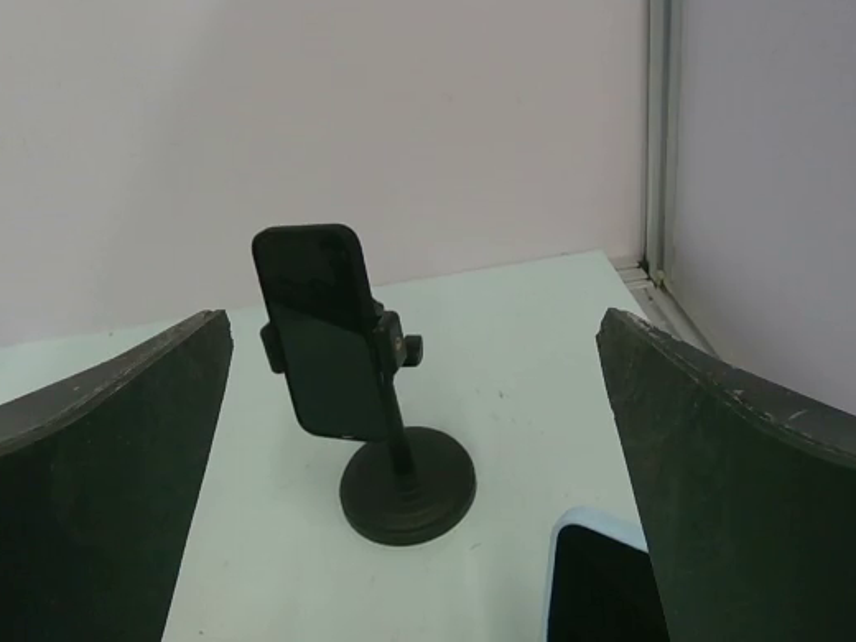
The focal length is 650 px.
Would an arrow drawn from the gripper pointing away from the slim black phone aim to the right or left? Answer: right
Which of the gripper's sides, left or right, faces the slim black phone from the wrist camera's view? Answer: left
